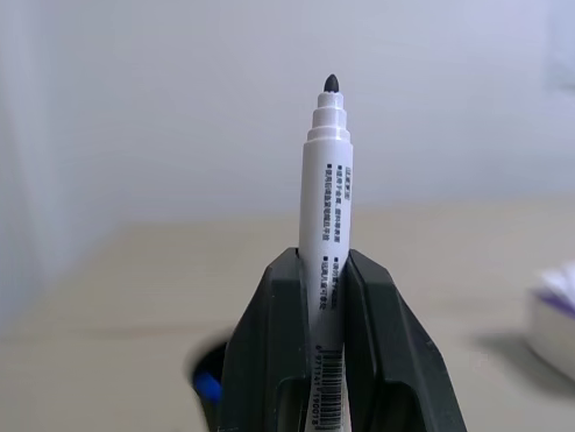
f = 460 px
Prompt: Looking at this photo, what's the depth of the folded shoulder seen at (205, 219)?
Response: not found

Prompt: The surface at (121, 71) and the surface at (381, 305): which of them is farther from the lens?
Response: the surface at (121, 71)

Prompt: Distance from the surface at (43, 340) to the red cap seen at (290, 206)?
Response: red cap not visible

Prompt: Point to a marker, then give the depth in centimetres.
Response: (326, 253), 11.6 centimeters

